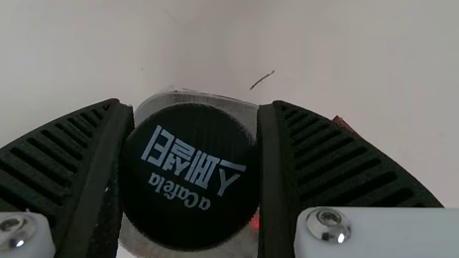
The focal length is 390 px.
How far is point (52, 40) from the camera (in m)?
0.278
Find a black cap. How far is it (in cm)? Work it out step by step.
Pixel: (189, 166)
Edge pixels: (189, 104), (189, 249)
Apparent size = 249 − 104 = 145 px
Real size ≈ 3.8 cm
Distance from the camera = focal length × real size / apparent size = 390 × 3.8 / 145 = 10.2 cm
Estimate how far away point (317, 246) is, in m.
0.064
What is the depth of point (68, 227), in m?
0.074
